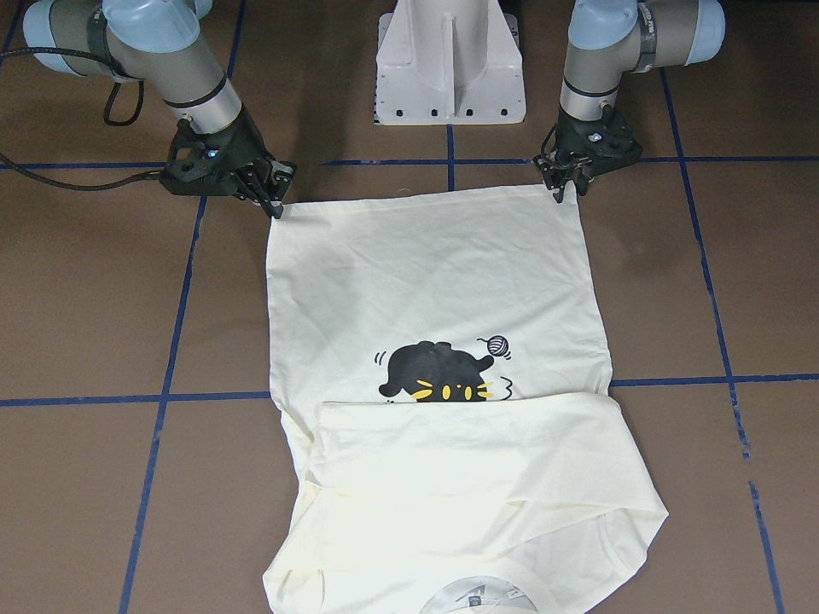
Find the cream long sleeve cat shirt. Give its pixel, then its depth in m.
(460, 441), 0.799 m
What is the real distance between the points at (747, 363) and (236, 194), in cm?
77.2
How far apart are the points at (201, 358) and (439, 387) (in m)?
0.34
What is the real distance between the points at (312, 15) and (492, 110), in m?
0.41
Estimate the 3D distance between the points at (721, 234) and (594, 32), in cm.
42.7
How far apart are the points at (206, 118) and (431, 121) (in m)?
0.43
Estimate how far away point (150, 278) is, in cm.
88.4
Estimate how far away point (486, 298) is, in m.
0.89
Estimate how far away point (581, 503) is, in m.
0.77
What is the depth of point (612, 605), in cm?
72.9
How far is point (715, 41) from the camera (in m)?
0.73
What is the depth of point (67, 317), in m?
0.85
